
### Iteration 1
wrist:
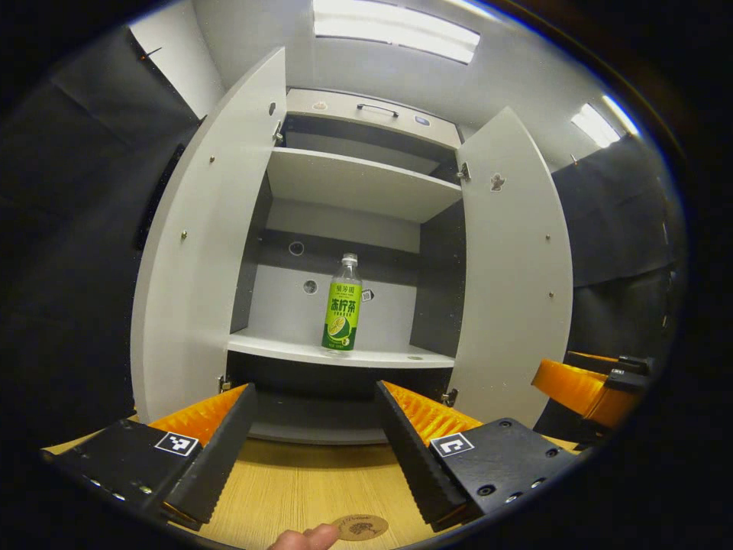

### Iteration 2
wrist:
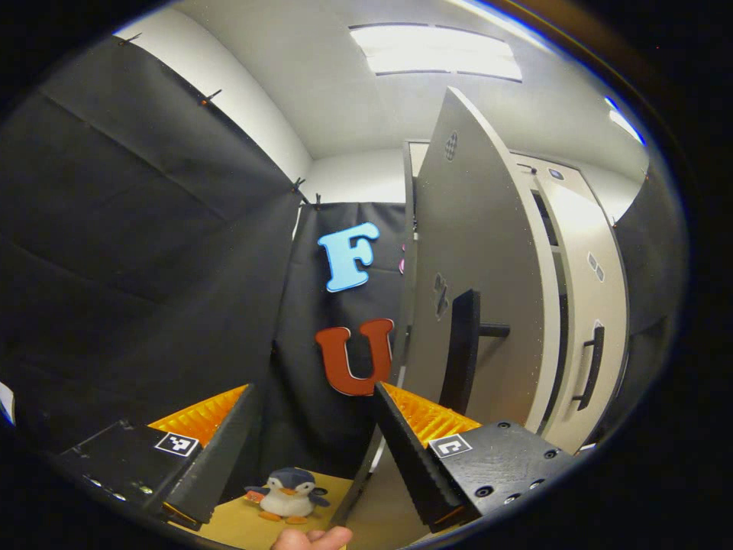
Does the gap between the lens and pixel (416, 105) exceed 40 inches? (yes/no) yes
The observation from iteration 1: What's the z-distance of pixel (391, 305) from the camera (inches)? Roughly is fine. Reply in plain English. 29 inches.
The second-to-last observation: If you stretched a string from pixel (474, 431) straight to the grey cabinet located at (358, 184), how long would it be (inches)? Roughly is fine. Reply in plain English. Roughly 24 inches.
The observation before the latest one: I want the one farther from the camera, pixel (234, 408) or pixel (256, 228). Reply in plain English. Farther: pixel (256, 228)
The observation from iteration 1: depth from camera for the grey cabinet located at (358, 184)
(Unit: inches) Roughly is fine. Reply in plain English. Depth: 23 inches.
